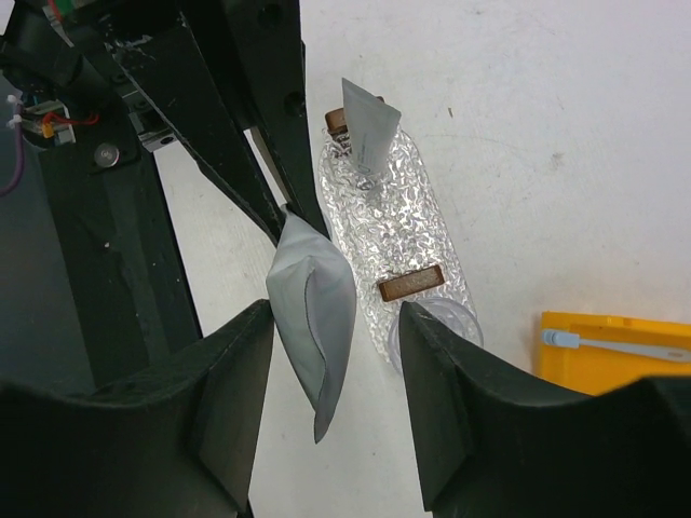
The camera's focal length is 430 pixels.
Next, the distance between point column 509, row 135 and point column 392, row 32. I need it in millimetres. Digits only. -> 181
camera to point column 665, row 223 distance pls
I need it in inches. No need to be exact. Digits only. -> 18
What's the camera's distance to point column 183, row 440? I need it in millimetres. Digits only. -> 65
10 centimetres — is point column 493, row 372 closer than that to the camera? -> Yes
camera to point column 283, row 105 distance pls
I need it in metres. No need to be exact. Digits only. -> 0.14
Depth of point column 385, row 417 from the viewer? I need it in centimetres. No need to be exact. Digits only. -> 46
